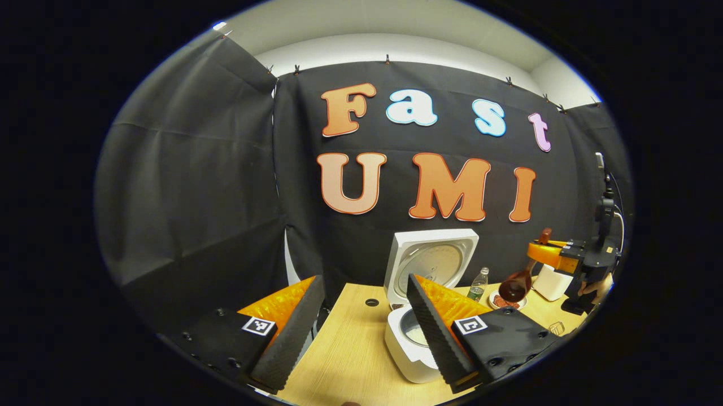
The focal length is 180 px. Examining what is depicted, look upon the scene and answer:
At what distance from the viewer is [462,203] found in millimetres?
666

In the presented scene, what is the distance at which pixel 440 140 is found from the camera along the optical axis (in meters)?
0.650

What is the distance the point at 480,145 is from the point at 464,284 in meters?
0.748

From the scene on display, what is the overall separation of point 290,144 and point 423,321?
897 millimetres

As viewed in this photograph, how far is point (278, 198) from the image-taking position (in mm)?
826

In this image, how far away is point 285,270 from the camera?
34.18 inches

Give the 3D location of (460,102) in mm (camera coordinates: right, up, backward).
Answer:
(453, 527, -602)

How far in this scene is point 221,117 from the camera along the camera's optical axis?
0.429 m

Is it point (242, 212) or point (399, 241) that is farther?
point (242, 212)

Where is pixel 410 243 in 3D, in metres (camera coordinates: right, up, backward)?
(0.094, -0.083, -0.322)

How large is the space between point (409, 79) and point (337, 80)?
35.1 cm

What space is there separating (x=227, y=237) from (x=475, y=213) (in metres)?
0.955

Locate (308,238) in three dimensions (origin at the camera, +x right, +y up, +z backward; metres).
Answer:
(-0.266, -0.201, -0.879)

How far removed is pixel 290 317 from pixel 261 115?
923 mm

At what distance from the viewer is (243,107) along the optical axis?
0.532 metres

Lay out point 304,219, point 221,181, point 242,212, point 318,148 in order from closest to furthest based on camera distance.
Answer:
point 221,181
point 242,212
point 318,148
point 304,219

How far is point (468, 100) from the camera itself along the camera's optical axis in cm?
59.1

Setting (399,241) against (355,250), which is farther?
(355,250)

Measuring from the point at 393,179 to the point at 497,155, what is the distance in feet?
1.675

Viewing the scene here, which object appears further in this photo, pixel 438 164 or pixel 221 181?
pixel 438 164

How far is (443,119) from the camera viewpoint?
24.94 inches

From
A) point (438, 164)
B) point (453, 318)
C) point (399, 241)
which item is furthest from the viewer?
point (438, 164)

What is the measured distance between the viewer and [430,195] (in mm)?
686
